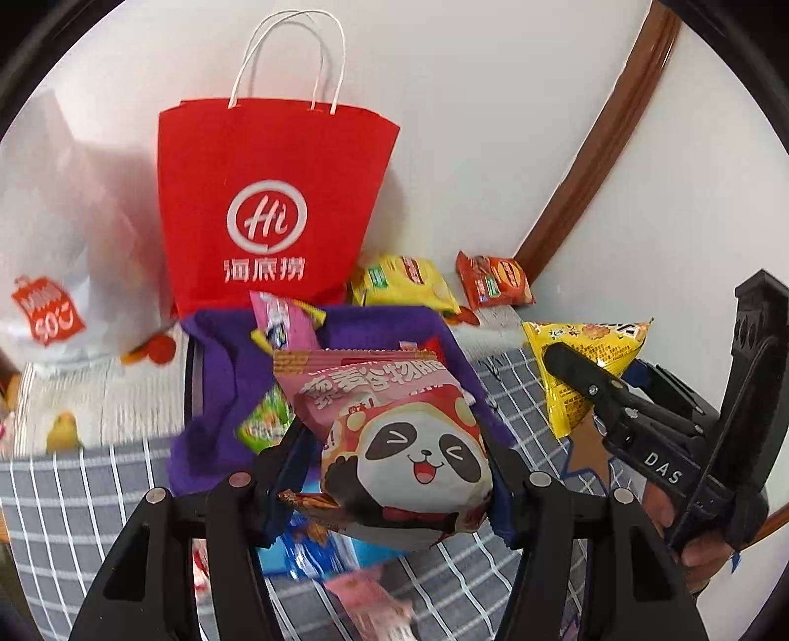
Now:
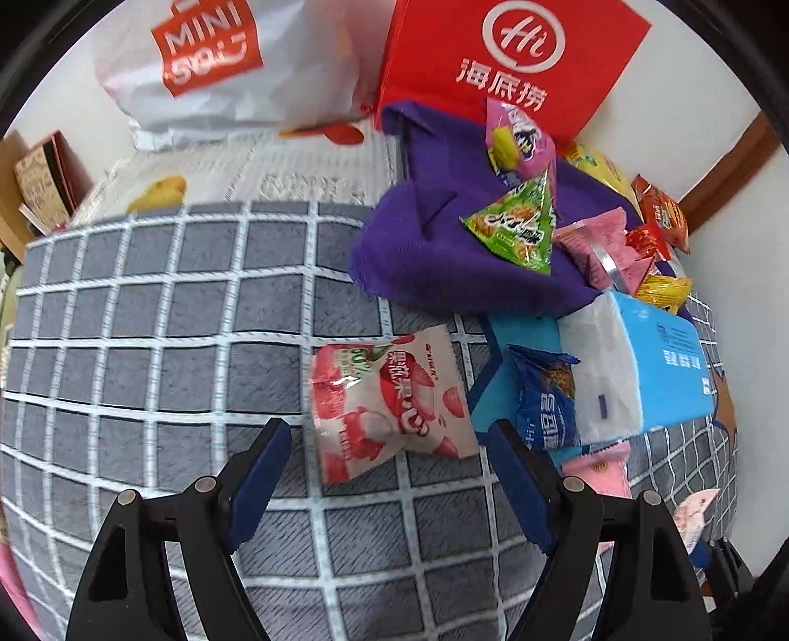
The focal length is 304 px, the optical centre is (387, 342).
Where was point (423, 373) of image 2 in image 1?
hidden
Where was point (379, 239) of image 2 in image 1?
[175, 478]
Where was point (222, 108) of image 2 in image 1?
[76, 353]
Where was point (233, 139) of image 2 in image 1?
[93, 367]
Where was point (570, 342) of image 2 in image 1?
hidden
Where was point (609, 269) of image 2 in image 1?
hidden
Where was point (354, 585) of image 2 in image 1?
out of view
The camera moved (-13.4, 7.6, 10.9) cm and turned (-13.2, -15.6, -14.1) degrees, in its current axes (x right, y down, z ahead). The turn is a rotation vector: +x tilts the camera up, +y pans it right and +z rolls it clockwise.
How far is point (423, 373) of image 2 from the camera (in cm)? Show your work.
Same point in image 1: hidden, so can't triangulate
Depth ~ 14.2 cm
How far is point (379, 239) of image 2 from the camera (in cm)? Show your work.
Same point in image 1: (175, 478)
Lens distortion: too large to triangulate
Depth ~ 14.6 cm
